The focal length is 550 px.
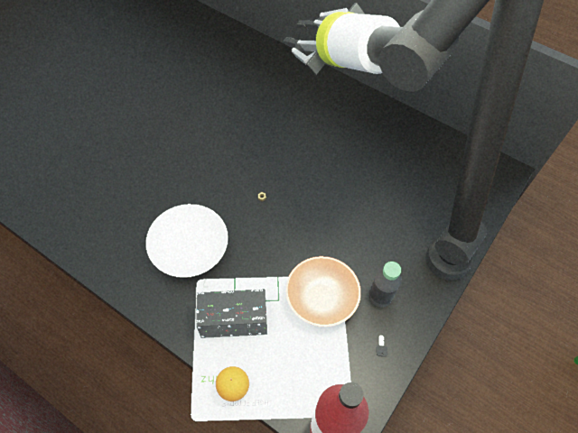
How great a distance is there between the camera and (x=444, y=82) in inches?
47.63

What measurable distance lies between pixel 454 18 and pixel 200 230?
0.693 metres

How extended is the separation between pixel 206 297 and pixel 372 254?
0.354m

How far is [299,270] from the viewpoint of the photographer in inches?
42.40

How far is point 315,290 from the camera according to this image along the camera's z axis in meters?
1.086

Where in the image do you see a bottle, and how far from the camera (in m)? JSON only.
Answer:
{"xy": [386, 284], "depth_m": 0.993}

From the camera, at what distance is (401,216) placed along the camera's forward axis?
1178mm

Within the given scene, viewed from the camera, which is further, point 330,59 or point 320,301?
point 320,301

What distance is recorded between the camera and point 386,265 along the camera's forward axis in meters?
0.981

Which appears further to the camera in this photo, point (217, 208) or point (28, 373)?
point (28, 373)

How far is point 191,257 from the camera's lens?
1117mm

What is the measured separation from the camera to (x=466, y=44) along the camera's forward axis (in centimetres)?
110.5

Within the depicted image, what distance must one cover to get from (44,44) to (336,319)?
3.415 ft

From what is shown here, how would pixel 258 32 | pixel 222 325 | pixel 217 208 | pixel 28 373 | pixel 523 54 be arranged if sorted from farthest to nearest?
pixel 28 373 → pixel 258 32 → pixel 217 208 → pixel 222 325 → pixel 523 54

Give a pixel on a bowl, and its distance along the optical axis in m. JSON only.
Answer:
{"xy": [186, 240], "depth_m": 1.136}

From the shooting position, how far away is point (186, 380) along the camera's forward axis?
1.899m

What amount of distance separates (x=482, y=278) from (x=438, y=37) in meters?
1.640

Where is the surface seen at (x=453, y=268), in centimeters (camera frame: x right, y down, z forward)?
(32.0, 10.1, 108.2)

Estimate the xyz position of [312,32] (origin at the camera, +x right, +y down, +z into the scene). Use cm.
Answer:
(5.5, -44.7, 133.3)
